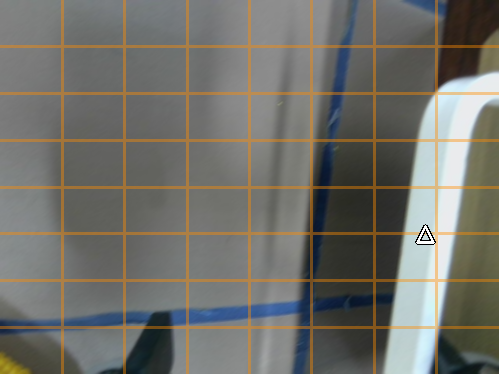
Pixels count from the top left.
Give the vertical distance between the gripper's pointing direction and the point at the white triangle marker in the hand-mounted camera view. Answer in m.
Relative to where the jaws point in the wrist view, the point at the white triangle marker is 0.049 metres up.
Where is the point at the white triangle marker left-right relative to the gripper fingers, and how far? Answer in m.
The left/right gap between the gripper fingers and the point at the white triangle marker measures 0.041 metres right.
